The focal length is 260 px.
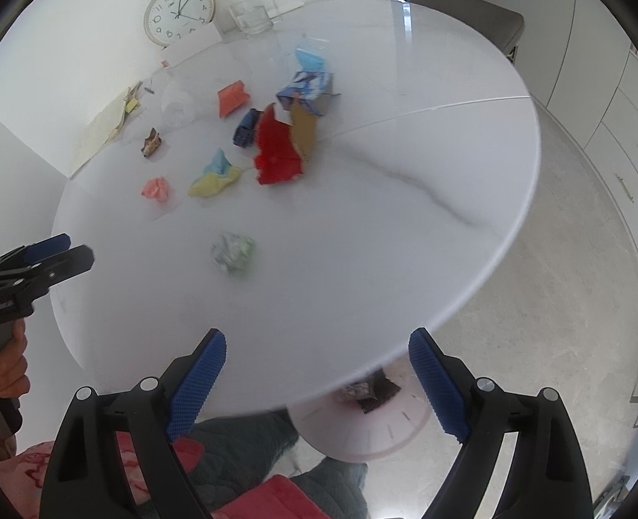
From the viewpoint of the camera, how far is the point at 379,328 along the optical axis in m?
0.188

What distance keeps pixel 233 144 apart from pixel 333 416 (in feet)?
1.767

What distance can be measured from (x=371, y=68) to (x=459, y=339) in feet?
2.868

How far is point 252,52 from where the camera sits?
16.91 inches

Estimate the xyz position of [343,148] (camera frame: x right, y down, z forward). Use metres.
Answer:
(0.026, -0.119, 0.256)

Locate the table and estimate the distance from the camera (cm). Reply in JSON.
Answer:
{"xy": [442, 197], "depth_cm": 21.2}

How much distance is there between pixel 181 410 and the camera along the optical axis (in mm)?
64

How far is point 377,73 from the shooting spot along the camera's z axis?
300 millimetres

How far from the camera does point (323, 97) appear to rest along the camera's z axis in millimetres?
261

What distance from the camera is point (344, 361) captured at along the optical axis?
185 millimetres

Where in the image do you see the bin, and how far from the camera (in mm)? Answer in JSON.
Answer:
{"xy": [359, 434], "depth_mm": 422}

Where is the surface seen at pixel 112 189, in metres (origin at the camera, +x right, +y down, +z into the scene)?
(-0.398, -0.137, 0.366)

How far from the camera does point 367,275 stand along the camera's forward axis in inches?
8.05

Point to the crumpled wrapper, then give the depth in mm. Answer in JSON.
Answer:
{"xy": [233, 252], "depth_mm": 230}

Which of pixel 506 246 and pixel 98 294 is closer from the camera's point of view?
pixel 506 246

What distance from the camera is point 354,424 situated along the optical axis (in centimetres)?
47.6

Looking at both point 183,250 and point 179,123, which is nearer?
point 183,250

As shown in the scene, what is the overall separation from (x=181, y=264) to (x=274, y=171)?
14.1 centimetres

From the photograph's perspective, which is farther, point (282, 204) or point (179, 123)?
point (179, 123)

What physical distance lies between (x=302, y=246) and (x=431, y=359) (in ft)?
0.520
